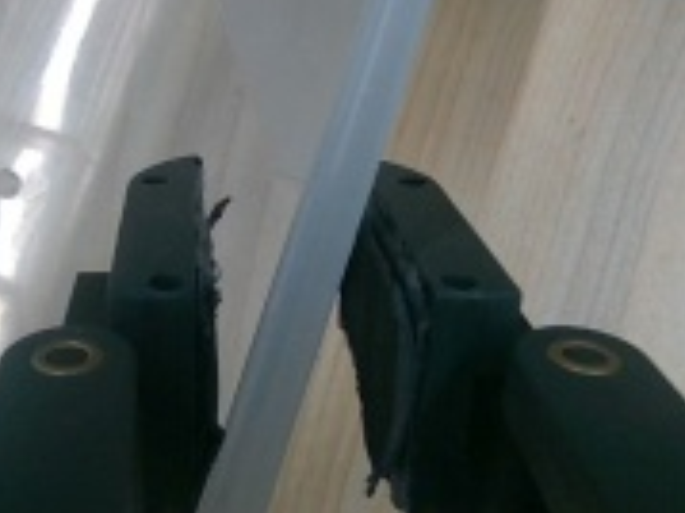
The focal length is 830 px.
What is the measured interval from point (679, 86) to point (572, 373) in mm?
114

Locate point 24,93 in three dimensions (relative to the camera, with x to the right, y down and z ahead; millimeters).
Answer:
(-68, -35, 169)

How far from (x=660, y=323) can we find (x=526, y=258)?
2.7 cm

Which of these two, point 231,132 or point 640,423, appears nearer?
point 640,423

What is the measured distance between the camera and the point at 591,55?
6.78 inches

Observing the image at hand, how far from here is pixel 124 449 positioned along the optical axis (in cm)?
6.2

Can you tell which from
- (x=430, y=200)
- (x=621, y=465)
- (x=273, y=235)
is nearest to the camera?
(x=621, y=465)

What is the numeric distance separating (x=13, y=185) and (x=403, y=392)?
0.116 meters

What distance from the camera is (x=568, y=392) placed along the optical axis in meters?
0.073

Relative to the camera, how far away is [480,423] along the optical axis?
0.273 feet

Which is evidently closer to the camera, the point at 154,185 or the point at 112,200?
the point at 154,185

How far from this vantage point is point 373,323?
3.58 inches

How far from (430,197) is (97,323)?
0.133 ft

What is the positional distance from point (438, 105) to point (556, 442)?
0.111 metres

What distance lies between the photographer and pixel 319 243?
0.081m

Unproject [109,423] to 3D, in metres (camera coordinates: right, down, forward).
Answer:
(-0.019, 0.013, 0.065)

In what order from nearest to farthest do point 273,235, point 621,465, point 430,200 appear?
point 621,465, point 430,200, point 273,235

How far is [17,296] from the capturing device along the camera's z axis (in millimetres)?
163

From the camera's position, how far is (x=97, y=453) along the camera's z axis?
0.061 m

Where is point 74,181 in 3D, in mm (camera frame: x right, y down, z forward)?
(-56, -16, 167)

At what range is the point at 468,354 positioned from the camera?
81mm

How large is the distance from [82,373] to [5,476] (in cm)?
1.4

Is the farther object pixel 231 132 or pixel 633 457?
pixel 231 132
